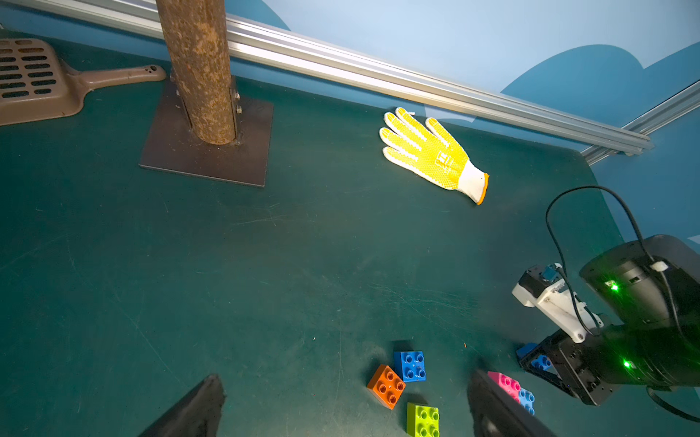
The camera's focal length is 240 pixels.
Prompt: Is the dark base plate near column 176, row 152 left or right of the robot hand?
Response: left

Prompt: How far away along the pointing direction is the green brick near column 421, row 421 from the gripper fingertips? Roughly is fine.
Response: 9 cm

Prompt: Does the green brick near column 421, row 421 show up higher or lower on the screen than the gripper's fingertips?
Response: lower

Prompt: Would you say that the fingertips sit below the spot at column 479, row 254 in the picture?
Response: yes

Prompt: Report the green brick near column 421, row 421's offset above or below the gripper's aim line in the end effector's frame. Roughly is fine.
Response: 22 cm down

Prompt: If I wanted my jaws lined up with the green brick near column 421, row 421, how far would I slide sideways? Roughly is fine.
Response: 9 cm right

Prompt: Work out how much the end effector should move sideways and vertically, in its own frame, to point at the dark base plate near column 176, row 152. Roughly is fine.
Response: 22 cm left and 3 cm up

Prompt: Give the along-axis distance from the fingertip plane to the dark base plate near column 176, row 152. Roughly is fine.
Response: 26 cm

